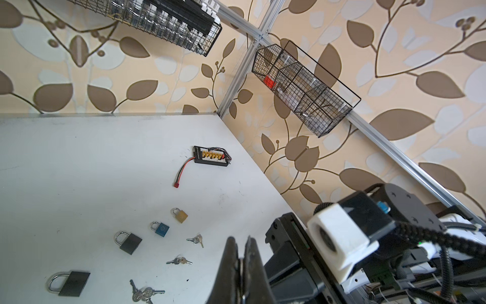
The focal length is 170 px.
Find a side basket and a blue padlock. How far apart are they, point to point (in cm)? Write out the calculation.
Side basket: at (314, 102), depth ≈ 60.9 cm
Blue padlock: at (162, 228), depth ≈ 41.9 cm
Offset across the image ≈ 57.0 cm
Depth offset = 60.9 - 41.9 = 19.0 cm
Total distance = sqrt(offset across the image^2 + depth offset^2) = sqrt(57.0^2 + 19.0^2) = 60.1 cm
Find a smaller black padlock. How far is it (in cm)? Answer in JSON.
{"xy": [132, 241], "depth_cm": 37.1}
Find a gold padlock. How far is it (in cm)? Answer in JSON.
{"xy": [181, 215], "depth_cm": 46.4}
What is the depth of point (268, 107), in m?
0.819
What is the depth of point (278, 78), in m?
0.667
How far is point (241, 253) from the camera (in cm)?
49.3
